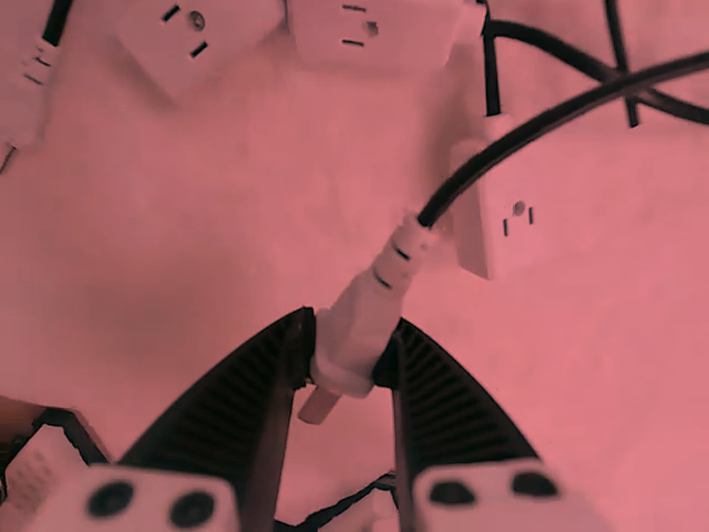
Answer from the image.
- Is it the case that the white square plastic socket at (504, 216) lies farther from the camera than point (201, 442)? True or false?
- True
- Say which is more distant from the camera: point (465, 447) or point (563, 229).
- Point (563, 229)
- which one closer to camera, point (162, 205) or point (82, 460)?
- Point (162, 205)
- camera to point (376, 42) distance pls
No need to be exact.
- 6 in
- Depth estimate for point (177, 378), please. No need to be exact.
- 9 in
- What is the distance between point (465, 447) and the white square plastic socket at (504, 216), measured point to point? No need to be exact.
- 4 in
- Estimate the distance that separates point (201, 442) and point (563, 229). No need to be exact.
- 6 in
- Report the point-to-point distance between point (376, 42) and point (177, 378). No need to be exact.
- 7 in
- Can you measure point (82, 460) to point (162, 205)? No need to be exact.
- 6 in
